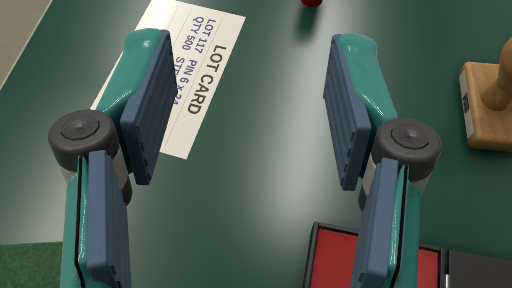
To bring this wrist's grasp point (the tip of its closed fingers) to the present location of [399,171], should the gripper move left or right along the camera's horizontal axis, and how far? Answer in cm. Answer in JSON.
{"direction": "right", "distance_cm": 3.4}

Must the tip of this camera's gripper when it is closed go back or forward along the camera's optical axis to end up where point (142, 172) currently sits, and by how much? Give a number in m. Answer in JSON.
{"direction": "back", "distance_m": 0.018}

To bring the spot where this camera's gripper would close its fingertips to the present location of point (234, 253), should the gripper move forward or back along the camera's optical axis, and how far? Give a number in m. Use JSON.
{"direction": "forward", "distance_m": 0.119}

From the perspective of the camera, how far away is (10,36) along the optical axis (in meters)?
1.30

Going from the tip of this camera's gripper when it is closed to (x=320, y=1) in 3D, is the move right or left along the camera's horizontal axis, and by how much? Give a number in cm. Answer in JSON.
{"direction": "right", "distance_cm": 5.2}

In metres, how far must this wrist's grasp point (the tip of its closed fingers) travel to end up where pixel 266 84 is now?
0.18

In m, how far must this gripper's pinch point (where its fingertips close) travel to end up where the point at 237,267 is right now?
0.14

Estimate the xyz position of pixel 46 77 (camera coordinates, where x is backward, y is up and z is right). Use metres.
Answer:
(-0.310, 0.047, -0.148)

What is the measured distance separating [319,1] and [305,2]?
0.035 ft

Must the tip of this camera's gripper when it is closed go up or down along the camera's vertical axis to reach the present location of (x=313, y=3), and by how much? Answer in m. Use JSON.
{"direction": "up", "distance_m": 0.091}

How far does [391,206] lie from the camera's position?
88 mm

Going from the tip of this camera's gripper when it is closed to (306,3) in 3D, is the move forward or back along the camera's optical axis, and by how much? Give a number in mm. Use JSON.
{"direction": "forward", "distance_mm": 207}

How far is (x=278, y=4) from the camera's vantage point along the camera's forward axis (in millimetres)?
345

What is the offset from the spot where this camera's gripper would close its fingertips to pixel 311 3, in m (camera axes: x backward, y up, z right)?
(-0.205, 0.092, 0.045)

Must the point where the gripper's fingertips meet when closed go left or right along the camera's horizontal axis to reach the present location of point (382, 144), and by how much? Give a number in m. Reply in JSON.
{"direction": "right", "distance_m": 0.031}

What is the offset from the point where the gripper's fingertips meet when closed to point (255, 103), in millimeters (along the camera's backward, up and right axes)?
(-167, 10, 2)

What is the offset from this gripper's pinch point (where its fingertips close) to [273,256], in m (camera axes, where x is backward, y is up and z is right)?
(-0.118, -0.082, 0.012)

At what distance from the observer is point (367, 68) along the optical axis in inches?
4.79
